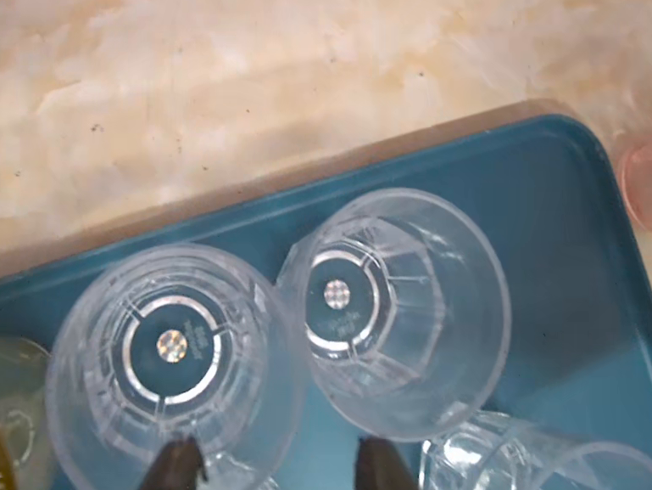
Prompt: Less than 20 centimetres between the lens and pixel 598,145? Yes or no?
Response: No.

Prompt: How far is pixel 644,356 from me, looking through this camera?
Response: 36.8 centimetres.

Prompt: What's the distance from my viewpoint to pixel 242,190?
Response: 29.7 centimetres.

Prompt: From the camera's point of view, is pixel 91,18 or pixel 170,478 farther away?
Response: Pixel 91,18.

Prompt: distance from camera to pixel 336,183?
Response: 30.4 centimetres.

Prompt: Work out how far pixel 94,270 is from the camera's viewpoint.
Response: 27.0 centimetres.

